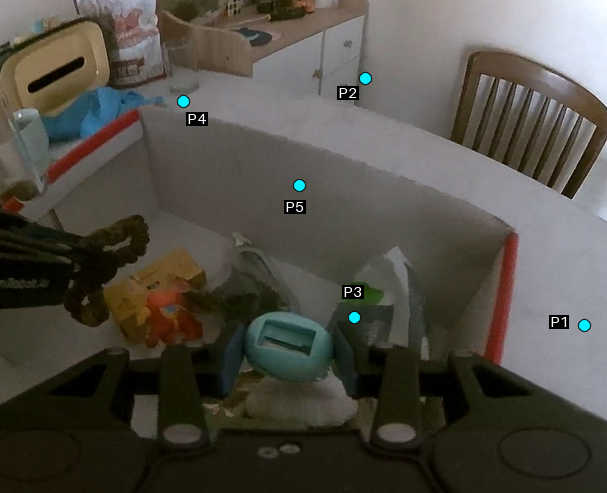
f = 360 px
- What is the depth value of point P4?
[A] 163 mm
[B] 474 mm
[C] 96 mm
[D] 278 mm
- B
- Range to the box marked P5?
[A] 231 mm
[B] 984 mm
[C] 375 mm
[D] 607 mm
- A
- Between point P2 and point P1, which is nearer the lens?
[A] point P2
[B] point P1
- B
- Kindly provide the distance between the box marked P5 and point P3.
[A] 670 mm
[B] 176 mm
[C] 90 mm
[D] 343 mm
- C
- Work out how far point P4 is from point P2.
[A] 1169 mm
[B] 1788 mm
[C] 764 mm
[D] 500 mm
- C
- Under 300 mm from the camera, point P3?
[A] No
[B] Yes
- B
